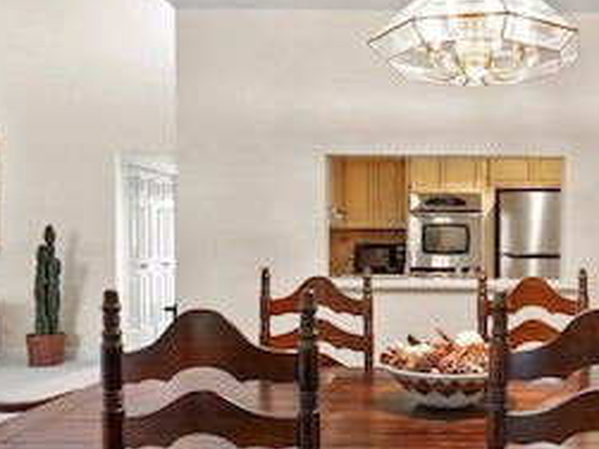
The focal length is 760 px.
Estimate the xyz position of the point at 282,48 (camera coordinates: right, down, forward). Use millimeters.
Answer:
(-71, -1104, 4935)

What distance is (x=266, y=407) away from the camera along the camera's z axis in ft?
7.14

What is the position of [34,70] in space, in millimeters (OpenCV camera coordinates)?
(-2446, -1461, 7951)

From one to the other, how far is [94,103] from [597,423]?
278 inches

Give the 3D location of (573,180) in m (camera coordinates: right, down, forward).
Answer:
(1.75, -0.28, 4.60)

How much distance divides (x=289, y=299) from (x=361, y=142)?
191cm

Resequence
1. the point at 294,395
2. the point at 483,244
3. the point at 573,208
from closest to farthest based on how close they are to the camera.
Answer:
the point at 294,395, the point at 573,208, the point at 483,244

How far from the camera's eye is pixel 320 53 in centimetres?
490

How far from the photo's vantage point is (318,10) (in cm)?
486

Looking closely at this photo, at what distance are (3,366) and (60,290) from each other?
86 centimetres

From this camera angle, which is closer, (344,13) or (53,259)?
(344,13)

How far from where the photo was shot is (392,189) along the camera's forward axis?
7546mm

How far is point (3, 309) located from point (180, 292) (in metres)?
3.69

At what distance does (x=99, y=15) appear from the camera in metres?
7.83

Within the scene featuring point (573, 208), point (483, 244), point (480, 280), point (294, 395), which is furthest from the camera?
point (483, 244)

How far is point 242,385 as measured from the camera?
97.8 inches

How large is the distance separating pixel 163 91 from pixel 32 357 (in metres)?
2.77

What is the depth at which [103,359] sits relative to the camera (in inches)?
63.3

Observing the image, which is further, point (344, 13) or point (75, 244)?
point (75, 244)

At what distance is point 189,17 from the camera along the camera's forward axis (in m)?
5.00

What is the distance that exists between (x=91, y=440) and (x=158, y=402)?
15.7 inches

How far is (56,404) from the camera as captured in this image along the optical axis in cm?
239
